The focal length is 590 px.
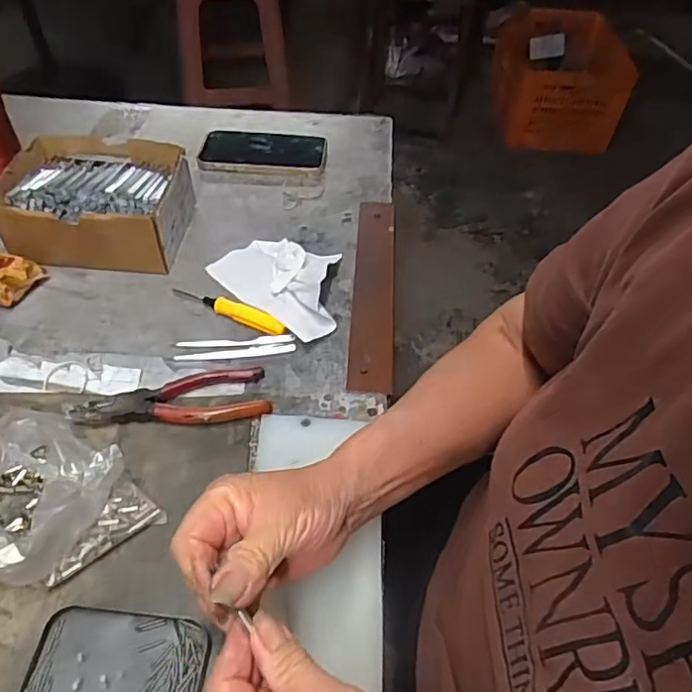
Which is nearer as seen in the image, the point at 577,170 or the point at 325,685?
the point at 325,685

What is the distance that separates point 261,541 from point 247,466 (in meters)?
0.157

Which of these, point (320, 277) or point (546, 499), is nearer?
point (546, 499)

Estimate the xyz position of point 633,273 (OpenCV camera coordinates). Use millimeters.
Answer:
(130, -33, 270)

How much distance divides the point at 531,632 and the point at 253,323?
341mm

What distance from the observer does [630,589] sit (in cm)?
23.0

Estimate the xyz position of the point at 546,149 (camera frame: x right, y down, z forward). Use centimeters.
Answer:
(54.7, -53.6, 162.6)

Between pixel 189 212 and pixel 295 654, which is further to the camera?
pixel 189 212

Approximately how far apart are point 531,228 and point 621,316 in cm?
131.4

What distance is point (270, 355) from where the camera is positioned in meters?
0.506

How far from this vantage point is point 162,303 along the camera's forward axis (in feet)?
1.783

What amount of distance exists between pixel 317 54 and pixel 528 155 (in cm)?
66.4

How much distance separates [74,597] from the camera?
1.227 feet

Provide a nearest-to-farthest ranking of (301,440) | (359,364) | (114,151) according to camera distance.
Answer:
1. (301,440)
2. (359,364)
3. (114,151)

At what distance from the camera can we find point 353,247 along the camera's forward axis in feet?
1.946

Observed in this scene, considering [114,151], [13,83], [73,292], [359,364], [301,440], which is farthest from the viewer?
[13,83]

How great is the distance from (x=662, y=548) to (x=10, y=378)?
476 millimetres

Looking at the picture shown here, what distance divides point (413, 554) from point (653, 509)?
0.291 m

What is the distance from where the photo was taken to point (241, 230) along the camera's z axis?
0.612m

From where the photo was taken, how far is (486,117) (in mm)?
1667

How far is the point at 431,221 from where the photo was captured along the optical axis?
60.84 inches

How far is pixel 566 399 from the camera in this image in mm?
284

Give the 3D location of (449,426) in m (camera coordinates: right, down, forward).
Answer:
(0.065, 0.051, 0.370)
